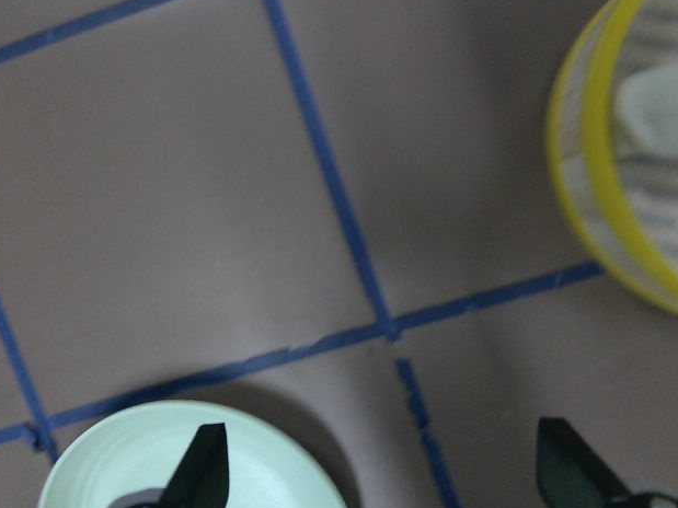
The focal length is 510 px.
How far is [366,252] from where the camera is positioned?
0.31m

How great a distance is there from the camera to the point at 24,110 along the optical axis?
0.32 metres

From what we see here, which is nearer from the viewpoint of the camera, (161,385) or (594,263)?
(594,263)

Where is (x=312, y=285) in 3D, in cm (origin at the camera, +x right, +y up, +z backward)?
(-1.6, -1.9, -31.2)

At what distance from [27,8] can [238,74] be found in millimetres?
136

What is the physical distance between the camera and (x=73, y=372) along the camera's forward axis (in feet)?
1.09

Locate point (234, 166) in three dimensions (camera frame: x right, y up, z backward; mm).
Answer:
(-62, 52, -308)

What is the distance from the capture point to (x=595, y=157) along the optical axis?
241 mm

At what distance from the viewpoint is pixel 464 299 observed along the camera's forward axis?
0.30 metres

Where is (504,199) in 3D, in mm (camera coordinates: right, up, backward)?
(96, 31, -296)

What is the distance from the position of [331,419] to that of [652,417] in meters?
0.19

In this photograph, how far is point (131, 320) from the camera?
1.068 feet

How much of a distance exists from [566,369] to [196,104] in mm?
271

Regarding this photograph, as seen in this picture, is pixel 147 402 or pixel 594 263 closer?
pixel 594 263

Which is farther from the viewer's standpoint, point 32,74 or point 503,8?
point 32,74

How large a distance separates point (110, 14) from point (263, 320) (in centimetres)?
20.5

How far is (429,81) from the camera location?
29.2cm

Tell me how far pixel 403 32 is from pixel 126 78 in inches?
6.56

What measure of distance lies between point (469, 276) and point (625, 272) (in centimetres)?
8.2

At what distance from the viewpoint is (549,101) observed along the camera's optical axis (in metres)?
0.29

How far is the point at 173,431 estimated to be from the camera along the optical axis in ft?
1.06
